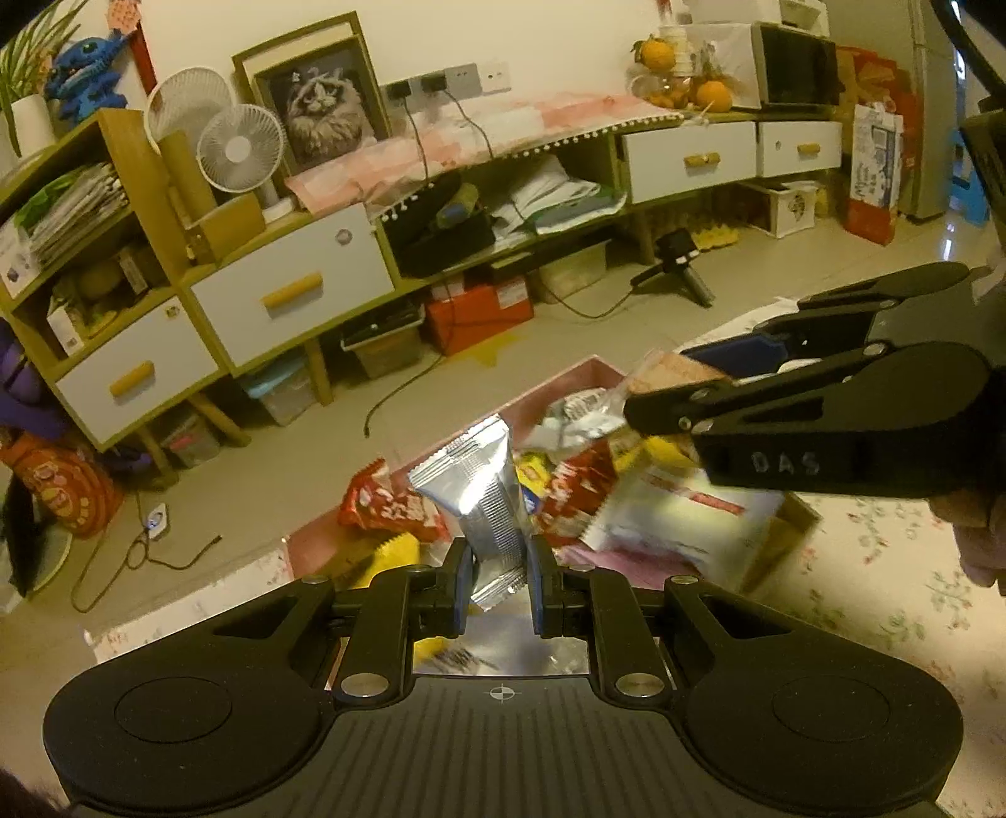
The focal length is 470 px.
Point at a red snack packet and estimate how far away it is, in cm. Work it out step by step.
Location: (585, 478)
Endpoints: (553, 476), (600, 507)
Size in pixels = sqrt((600 - 553)^2 + (507 - 476)^2) = 56 px
Physical size ≈ 2.9 cm
Distance from the camera = focal length * physical size / size in pixels = 470 * 2.9 / 56 = 24.3 cm
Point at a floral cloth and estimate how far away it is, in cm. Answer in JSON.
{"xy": [878, 575], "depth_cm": 20.3}
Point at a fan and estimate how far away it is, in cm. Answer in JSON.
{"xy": [193, 95], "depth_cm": 62.9}
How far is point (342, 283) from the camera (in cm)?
82.8
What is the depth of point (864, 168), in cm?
96.1
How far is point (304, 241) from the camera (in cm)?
74.5
